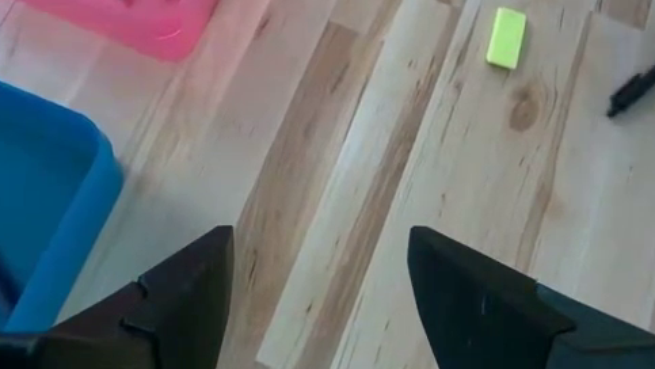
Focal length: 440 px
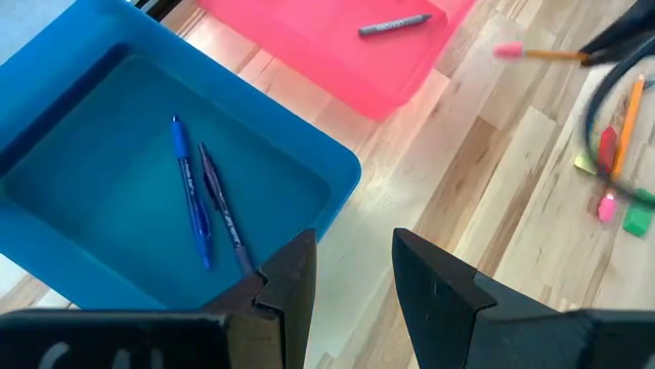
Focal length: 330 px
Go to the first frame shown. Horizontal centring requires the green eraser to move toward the left.
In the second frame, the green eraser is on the right.
